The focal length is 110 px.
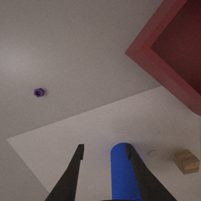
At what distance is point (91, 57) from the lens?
164 millimetres

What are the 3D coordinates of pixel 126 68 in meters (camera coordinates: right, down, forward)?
(0.040, -0.049, 0.172)

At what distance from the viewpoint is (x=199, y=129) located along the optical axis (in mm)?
218

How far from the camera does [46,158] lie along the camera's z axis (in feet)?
0.727

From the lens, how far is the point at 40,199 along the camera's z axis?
0.867ft

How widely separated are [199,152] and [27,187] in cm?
38.6

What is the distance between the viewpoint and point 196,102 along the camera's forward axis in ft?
0.445

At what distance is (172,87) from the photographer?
0.149 metres

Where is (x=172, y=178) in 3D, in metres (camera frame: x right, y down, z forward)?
(0.169, 0.184, 0.262)

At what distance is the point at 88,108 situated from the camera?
0.191 meters

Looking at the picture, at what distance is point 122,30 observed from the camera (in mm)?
154

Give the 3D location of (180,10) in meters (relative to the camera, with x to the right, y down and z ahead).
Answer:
(0.105, -0.118, 0.146)

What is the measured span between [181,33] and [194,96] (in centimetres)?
9.2

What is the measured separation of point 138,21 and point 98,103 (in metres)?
0.133

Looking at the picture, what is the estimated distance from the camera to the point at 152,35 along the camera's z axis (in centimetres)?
10.6
